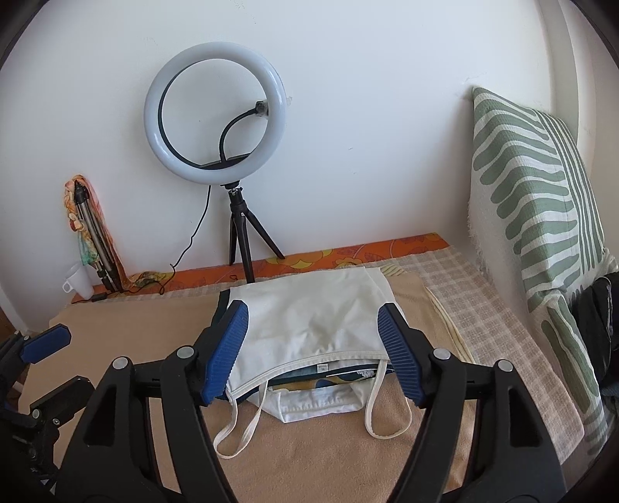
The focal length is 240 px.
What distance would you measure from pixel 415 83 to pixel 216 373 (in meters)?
0.575

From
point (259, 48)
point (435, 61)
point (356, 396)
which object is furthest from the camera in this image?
point (435, 61)

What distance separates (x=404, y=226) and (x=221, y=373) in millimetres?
586

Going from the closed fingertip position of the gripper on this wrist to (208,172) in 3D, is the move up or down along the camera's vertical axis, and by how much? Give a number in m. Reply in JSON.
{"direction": "up", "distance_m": 0.163}

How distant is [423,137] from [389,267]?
0.308 meters

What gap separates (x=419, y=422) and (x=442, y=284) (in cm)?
29.2

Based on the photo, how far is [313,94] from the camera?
0.399 m

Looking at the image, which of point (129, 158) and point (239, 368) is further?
point (129, 158)

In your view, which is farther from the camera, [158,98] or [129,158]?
[129,158]

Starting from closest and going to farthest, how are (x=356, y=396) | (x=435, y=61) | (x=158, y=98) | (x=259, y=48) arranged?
(x=356, y=396)
(x=158, y=98)
(x=259, y=48)
(x=435, y=61)

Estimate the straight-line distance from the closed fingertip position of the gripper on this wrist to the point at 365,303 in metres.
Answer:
0.221

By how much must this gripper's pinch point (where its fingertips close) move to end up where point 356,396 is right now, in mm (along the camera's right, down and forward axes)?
(57, 157, 123)

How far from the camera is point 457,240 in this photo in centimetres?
63.5

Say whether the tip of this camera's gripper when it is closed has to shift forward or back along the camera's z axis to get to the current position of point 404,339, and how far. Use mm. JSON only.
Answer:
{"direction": "back", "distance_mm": 45}

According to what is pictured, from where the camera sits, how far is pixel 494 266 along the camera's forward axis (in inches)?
16.69

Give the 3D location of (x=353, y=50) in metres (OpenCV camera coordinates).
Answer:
(0.085, -0.384, 0.353)

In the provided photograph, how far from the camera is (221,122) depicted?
1.303ft

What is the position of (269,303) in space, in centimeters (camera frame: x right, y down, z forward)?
(-6.2, 9.1, 34.7)

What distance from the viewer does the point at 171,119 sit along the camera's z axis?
371mm

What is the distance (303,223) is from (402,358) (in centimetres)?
47.4

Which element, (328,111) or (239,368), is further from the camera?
(328,111)

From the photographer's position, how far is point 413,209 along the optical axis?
561mm

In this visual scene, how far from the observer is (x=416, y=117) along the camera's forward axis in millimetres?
439

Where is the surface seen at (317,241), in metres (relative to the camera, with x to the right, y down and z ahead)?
(0.016, -0.004, 0.573)

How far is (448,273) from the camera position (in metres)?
0.455

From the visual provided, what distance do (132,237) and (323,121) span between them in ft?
1.765

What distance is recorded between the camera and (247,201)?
497 millimetres
